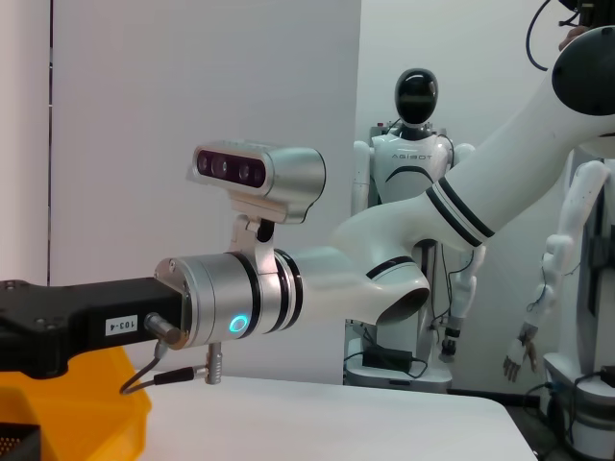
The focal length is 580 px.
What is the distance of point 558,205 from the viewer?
9.106 feet

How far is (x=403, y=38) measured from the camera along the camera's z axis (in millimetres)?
2664

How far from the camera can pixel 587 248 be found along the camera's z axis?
243.4cm

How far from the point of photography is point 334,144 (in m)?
0.766

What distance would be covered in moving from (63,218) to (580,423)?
6.869 ft

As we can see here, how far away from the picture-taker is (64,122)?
79.8 cm

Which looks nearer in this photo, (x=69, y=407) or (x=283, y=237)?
(x=69, y=407)

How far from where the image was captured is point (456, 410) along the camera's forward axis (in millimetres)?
688

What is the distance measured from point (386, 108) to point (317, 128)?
203.6 centimetres

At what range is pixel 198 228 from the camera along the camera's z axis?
78.8 centimetres

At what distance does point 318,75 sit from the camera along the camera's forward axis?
763mm

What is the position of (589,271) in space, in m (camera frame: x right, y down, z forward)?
(1.174, 0.157, 2.409)

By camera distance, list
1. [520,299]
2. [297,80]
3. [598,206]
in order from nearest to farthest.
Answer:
[297,80] → [598,206] → [520,299]

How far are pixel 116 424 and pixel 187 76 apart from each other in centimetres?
46.6

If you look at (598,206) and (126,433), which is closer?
(126,433)

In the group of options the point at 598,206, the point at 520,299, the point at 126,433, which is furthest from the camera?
the point at 520,299

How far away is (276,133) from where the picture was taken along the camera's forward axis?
0.772m

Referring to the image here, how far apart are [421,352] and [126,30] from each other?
2074mm

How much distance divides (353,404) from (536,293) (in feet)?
5.923

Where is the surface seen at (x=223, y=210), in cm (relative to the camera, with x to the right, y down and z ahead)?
(-10.4, -3.0, 78.4)

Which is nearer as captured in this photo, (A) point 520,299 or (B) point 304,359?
(B) point 304,359

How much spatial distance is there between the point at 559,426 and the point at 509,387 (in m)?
0.399

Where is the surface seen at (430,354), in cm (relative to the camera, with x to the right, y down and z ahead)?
(54.2, 51.1, 245.6)
